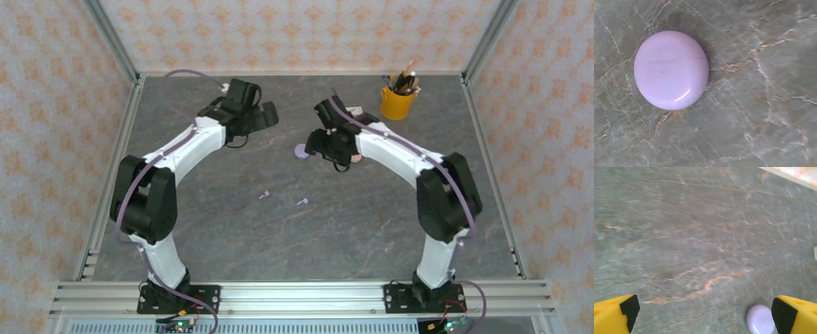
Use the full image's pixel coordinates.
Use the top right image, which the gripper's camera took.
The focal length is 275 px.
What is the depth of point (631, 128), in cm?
20.4
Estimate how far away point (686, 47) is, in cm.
16.4
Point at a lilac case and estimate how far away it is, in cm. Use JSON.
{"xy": [672, 69], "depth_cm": 16.3}
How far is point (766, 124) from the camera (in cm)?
17.1
